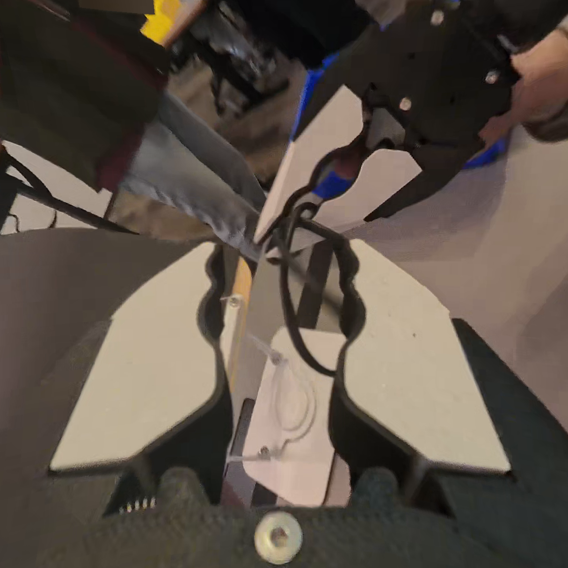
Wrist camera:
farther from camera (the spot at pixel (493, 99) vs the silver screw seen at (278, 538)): The spot at pixel (493, 99).
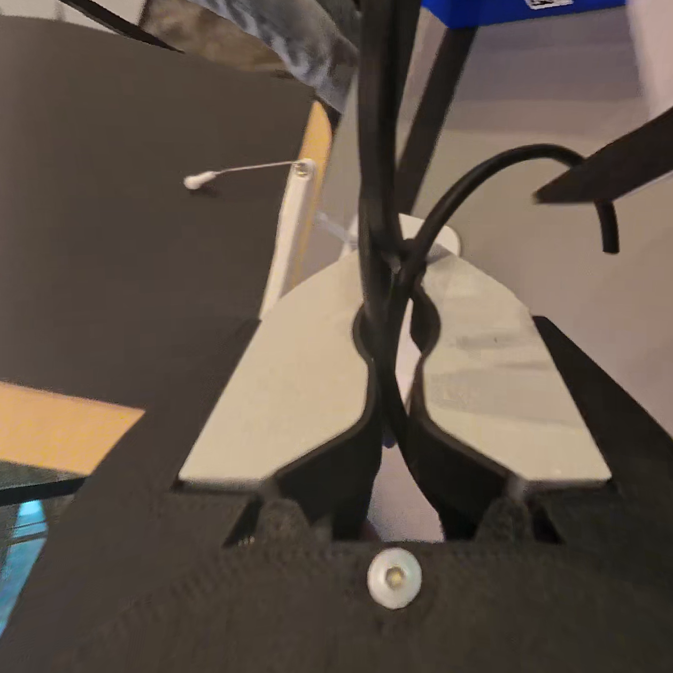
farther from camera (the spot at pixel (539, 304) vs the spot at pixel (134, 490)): The spot at pixel (539, 304).
